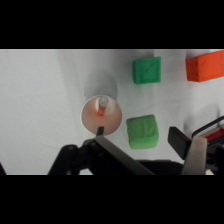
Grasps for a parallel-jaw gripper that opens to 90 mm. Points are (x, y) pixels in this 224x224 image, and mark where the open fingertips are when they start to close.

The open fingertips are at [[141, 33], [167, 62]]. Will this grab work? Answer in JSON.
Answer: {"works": false, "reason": "slips"}

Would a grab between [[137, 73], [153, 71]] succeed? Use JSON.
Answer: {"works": false, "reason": "too_narrow"}

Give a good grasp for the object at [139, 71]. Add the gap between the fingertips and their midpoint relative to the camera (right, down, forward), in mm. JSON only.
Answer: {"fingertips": [[129, 74], [161, 70]], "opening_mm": 78, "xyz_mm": [82, -102, 299]}

